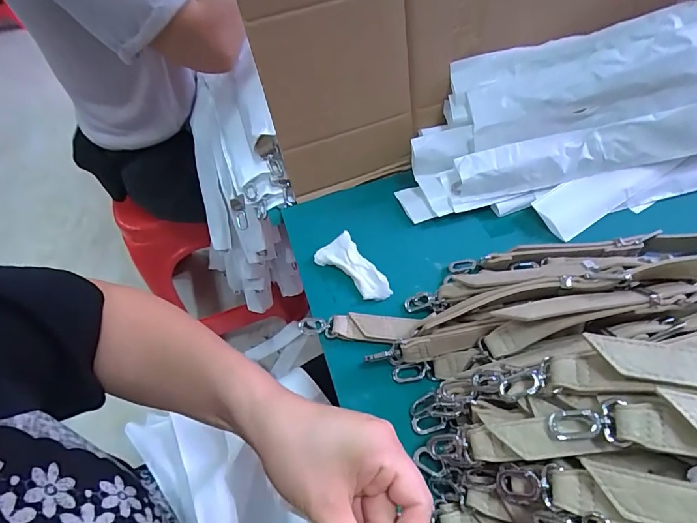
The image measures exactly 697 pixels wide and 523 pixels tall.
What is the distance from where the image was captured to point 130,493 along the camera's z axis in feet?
0.797

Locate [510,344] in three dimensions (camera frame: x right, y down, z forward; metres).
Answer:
(0.132, 0.068, 0.329)

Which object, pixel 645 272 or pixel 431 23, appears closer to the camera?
pixel 645 272

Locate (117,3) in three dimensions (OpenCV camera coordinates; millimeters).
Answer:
(-303, -338, 549)

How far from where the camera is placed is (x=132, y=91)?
2.202 feet

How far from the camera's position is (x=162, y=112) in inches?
27.44

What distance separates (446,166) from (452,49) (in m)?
0.131

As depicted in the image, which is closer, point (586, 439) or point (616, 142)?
point (586, 439)

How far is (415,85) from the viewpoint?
47.6 cm

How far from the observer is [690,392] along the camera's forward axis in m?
0.211

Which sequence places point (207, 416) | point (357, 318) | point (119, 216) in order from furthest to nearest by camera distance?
1. point (119, 216)
2. point (357, 318)
3. point (207, 416)

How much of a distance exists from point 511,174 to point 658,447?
32.0cm

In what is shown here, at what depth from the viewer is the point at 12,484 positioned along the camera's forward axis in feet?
0.624

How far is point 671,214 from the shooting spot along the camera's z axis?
46.9cm

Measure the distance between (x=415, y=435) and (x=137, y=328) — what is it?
241 mm

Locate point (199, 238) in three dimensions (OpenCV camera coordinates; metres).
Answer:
(-0.350, -0.053, 0.969)

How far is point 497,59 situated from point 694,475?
0.439m

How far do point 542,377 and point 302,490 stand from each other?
0.164 metres

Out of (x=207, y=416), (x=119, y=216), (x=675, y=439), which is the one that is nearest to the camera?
(x=675, y=439)

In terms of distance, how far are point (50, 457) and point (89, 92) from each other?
0.698 meters

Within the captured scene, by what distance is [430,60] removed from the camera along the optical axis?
463mm

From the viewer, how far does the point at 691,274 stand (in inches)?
12.30

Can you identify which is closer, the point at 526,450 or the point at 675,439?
the point at 675,439
